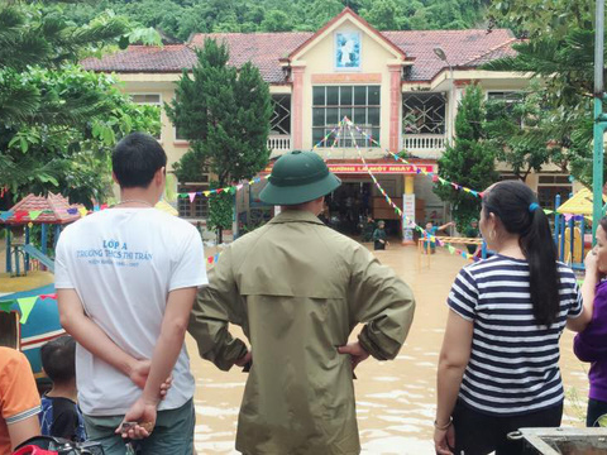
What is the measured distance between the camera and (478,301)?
7.96ft

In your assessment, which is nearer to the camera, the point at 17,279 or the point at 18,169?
the point at 18,169

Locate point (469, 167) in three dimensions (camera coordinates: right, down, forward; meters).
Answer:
(4.65, -1.68, 20.66)

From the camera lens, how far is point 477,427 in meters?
2.54

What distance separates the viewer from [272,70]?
81.5 feet

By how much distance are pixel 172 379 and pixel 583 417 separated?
3.59 meters

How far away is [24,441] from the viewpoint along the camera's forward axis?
1.91 m

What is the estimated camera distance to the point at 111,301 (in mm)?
2233

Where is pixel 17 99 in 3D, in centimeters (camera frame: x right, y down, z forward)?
(-126, -56, 320)

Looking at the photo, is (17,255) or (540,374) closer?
(540,374)

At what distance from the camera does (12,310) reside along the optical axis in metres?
4.82

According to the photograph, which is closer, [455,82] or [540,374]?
[540,374]

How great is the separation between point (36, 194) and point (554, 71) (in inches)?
118

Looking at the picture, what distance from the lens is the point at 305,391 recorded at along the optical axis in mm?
2341

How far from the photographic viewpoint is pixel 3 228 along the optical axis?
7.08 m

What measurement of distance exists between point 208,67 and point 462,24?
17.5 metres

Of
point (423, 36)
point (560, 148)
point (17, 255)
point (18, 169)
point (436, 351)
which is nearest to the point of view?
point (18, 169)

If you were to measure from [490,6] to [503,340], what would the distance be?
3.88m

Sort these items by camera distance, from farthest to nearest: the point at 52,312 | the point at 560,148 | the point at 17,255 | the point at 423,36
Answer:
1. the point at 423,36
2. the point at 560,148
3. the point at 17,255
4. the point at 52,312

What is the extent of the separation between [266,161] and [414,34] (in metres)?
9.67

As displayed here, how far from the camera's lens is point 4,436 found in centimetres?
200

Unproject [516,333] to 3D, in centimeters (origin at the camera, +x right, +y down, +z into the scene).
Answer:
(71, 35, 245)

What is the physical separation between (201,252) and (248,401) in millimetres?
543
